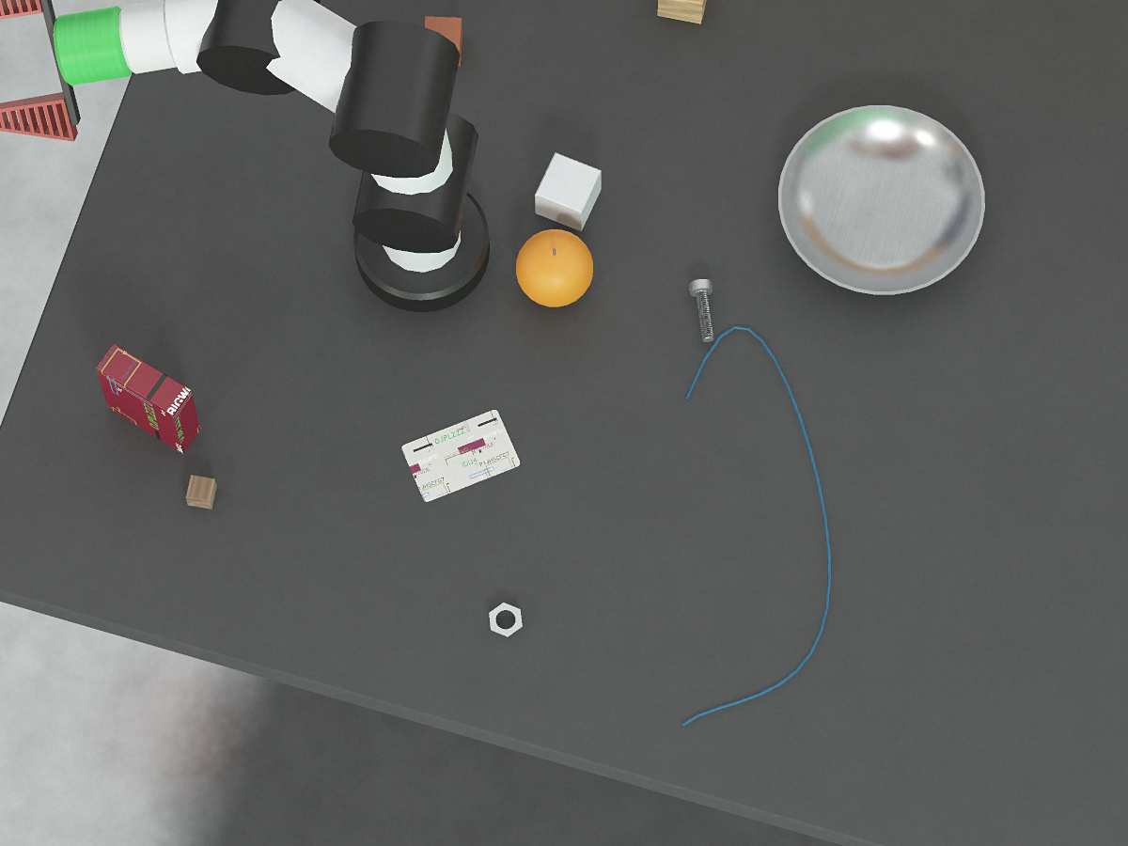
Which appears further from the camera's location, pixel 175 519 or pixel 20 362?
pixel 20 362

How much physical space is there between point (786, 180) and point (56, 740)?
1054 millimetres

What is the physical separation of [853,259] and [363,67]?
0.52 meters

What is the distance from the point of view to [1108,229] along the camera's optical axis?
3.43 m

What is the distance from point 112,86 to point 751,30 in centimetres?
100.2

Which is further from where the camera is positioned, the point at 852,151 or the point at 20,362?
the point at 20,362

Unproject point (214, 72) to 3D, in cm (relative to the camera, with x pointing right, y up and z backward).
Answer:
(-27.7, 27.8, -322.3)

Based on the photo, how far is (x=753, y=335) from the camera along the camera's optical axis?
3400 mm

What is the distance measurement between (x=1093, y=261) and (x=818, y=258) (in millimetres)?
234

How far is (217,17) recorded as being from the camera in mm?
3189

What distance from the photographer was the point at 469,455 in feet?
11.04

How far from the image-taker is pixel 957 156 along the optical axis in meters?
3.43

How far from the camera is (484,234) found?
133.78 inches

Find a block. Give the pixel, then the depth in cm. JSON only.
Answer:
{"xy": [568, 192], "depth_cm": 340.3}

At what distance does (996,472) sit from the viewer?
132.20 inches

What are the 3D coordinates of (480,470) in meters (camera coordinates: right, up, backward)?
(-0.069, -0.039, -3.360)

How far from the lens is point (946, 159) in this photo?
3438mm

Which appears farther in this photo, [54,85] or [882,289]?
[54,85]
